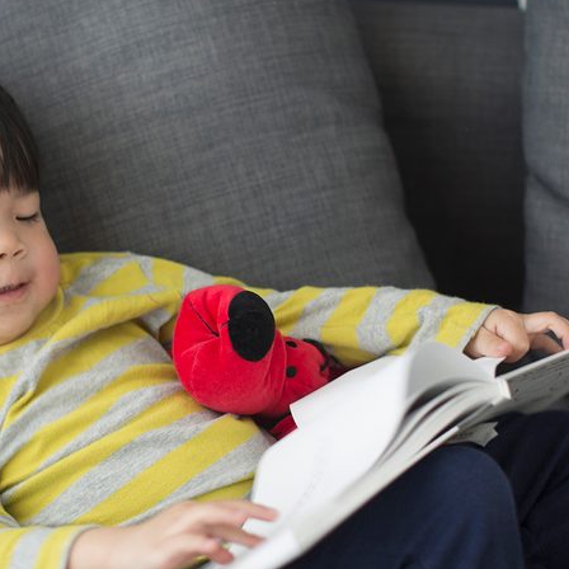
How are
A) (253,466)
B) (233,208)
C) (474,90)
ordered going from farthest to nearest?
(474,90), (233,208), (253,466)

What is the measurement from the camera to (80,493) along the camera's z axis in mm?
1051

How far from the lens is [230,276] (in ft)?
4.26

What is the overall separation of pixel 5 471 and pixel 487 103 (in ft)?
2.86

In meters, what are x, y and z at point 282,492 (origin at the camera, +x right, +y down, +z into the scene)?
(0.00, 0.16, 0.86)

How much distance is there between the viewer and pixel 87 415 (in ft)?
3.62

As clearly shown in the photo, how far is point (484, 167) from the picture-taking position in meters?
1.62

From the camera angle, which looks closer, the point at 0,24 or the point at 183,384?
the point at 183,384

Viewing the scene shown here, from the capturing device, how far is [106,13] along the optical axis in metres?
1.32

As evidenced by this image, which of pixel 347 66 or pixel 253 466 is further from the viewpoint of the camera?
pixel 347 66

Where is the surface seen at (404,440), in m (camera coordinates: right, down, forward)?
(0.09, 0.11, 0.83)

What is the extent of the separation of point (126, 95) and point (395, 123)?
1.54ft

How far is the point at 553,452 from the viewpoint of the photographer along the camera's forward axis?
3.88ft

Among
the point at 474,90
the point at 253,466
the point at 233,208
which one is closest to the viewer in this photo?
the point at 253,466

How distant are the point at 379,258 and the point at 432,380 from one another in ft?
1.58

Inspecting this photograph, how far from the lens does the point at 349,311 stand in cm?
122

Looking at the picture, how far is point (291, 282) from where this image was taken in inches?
51.3

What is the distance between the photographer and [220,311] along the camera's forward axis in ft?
3.47

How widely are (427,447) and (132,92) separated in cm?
64

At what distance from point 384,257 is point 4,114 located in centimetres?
46

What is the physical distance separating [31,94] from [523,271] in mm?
769

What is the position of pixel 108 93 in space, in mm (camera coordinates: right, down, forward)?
(-200, -216, 1299)

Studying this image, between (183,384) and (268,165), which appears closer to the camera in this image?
(183,384)
